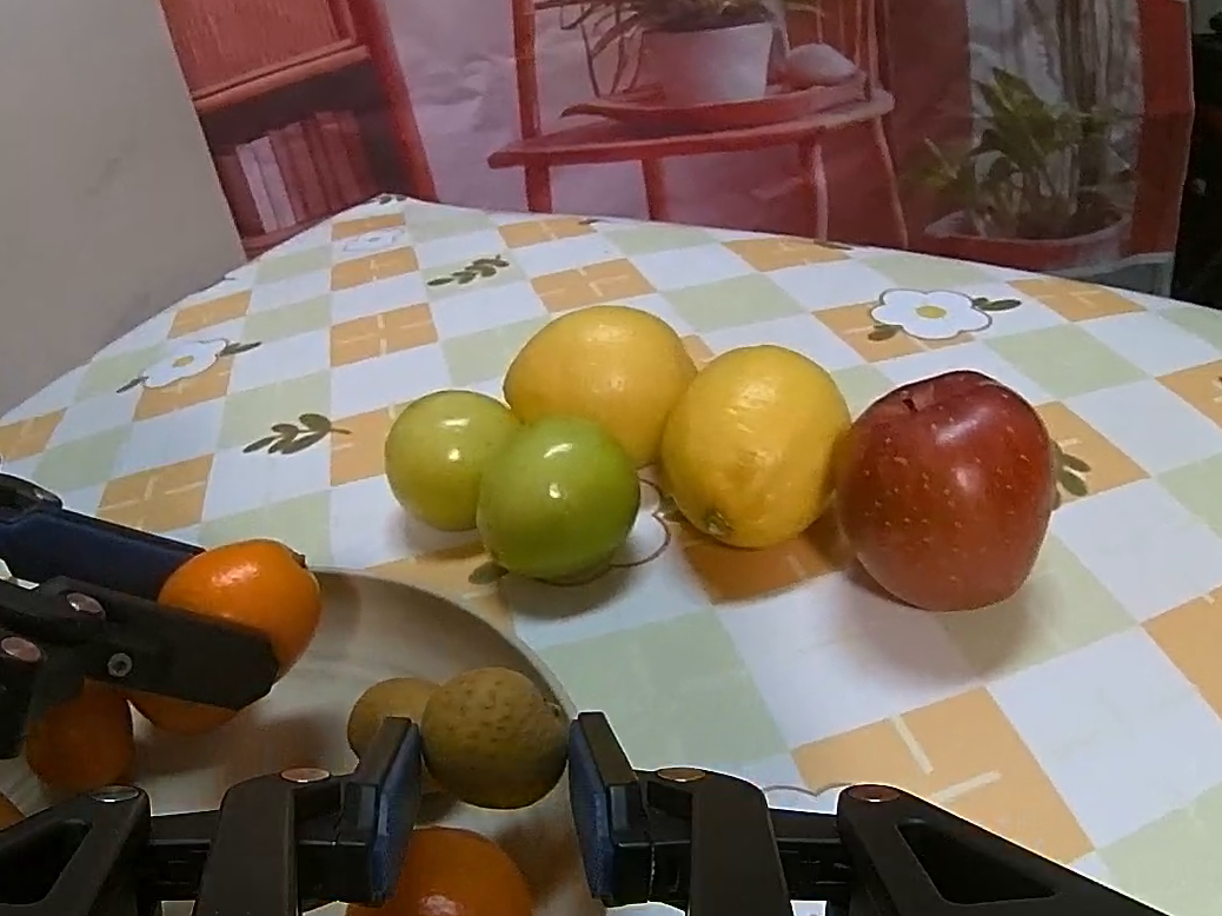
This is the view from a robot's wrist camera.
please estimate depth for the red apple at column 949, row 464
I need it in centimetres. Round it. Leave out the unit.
19
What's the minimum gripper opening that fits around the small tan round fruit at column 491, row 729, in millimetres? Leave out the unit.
26
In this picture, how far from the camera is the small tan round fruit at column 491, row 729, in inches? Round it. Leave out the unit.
6
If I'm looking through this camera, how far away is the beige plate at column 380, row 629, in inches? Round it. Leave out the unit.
9
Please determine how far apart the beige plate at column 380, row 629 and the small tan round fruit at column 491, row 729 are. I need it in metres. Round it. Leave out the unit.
0.10
